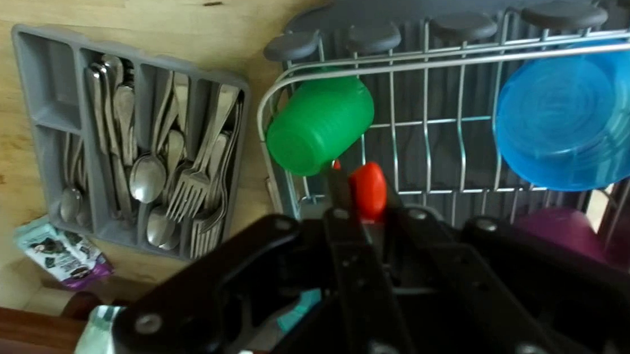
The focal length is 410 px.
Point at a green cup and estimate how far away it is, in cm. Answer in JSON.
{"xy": [323, 120], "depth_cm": 33.6}
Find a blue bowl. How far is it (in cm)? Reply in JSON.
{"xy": [565, 132], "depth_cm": 36.6}
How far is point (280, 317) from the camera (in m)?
0.121
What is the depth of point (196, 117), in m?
0.473
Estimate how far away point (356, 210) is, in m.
0.135
